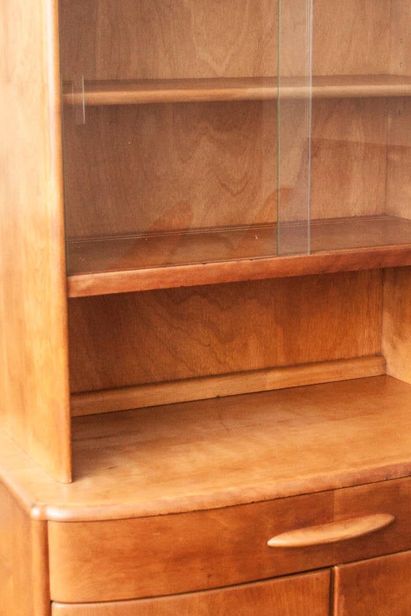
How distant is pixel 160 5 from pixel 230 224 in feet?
1.16

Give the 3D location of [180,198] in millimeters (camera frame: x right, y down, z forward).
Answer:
(-40, -175, 1897)

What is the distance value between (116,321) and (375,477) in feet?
1.85

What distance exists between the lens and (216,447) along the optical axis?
6.32 ft

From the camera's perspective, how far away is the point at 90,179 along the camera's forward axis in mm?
1754

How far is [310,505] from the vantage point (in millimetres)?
1783

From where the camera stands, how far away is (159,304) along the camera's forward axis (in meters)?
2.14

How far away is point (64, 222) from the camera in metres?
1.71

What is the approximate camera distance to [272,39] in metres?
1.85

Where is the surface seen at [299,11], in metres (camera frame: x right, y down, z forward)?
(0.15, -0.46, 1.85)

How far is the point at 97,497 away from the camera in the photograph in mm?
1717

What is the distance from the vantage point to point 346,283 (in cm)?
229

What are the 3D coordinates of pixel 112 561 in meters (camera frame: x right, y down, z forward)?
(-0.13, 0.37, 1.69)

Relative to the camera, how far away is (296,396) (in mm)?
2221

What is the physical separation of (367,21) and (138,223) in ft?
1.66

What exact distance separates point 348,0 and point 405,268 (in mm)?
574

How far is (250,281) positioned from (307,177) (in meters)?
0.31

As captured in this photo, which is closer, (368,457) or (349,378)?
(368,457)

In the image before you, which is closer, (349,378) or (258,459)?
(258,459)

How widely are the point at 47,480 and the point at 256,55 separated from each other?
74cm
